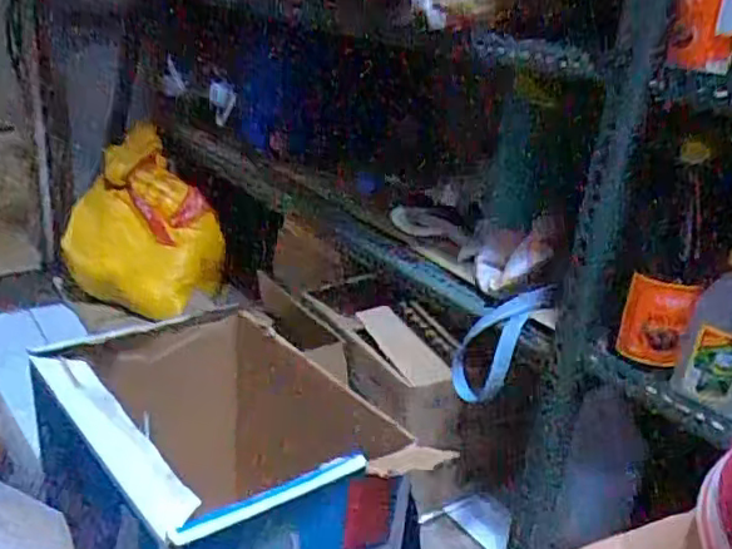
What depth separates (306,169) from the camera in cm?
105.9

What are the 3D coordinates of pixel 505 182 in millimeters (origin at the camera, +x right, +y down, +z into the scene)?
(207, -136, 1074)

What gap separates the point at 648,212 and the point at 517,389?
32.9cm

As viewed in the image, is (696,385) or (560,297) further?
(560,297)

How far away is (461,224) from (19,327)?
3.194ft

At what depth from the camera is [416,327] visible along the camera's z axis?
1.110 m

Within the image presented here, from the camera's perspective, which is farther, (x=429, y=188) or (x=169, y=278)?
(x=169, y=278)

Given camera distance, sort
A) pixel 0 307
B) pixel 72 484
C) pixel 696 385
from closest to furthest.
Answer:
pixel 72 484 → pixel 696 385 → pixel 0 307

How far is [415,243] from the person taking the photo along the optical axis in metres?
1.148

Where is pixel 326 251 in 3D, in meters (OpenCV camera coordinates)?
(-0.066, -0.038, 1.206)

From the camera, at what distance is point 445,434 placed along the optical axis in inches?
43.69

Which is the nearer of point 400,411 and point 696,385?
point 696,385

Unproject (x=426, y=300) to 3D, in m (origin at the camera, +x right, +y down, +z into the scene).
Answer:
(0.091, 0.039, 1.089)

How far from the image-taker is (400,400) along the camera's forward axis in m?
1.067

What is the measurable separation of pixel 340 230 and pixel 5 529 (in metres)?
0.697

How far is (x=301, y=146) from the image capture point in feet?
3.447

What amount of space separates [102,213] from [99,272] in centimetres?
16.6

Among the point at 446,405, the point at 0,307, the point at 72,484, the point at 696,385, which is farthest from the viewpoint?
the point at 0,307

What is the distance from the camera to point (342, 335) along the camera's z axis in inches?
45.18

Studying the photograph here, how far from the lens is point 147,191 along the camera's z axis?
1.642 metres

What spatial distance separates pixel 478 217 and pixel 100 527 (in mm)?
747

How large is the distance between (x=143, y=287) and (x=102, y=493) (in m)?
1.075

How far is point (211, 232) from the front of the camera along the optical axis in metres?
1.655
